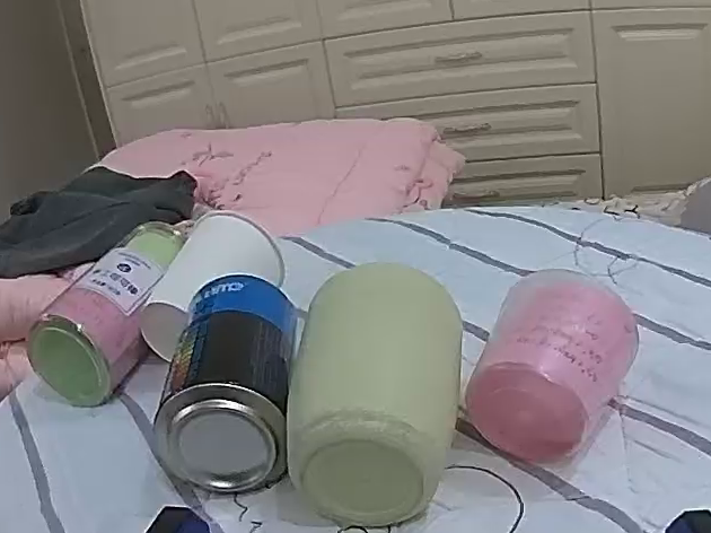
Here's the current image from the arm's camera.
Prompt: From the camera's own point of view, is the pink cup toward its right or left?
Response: right

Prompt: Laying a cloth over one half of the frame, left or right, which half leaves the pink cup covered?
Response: right

